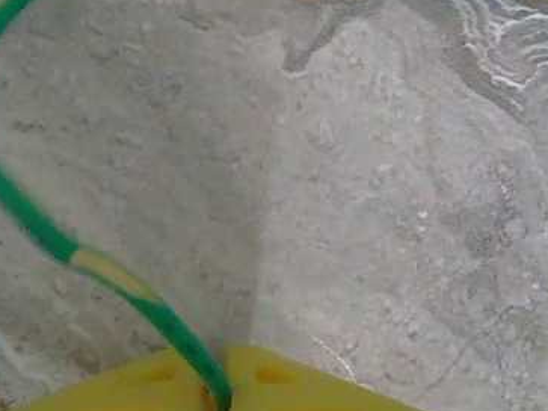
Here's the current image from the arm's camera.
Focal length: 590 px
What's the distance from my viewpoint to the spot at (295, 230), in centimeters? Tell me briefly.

From the lens, the spot at (295, 230) is about 9.5 centimeters away.

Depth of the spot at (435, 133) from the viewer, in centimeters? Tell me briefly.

The z-distance from the camera to the spot at (435, 133) is 9.8 centimeters.

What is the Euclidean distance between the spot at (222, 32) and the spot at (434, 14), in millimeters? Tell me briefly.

The distance of the spot at (222, 32) from the spot at (434, 14) is about 34 millimeters.

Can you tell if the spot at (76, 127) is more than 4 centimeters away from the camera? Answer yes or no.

Yes.

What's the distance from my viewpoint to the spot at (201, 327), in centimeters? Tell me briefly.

Measured from the camera, the spot at (201, 327) is 9.4 centimeters away.

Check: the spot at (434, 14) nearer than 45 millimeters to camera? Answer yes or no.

No.

